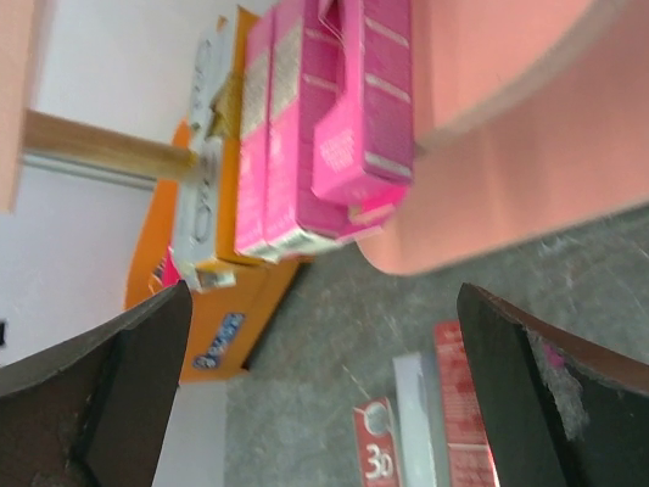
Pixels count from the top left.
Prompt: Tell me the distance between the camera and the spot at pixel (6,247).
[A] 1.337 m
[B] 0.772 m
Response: B

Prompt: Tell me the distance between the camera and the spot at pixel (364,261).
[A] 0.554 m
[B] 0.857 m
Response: A

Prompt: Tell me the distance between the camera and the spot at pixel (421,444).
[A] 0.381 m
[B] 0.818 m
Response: A

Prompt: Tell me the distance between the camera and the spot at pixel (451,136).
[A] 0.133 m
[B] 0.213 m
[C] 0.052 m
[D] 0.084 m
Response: B

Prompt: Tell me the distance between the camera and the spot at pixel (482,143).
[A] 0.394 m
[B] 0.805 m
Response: A

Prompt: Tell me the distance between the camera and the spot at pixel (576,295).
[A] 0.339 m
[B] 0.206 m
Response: A

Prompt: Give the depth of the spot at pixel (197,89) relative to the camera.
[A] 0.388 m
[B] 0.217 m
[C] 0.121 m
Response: A

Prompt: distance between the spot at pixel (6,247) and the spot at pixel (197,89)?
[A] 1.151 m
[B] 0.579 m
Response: B

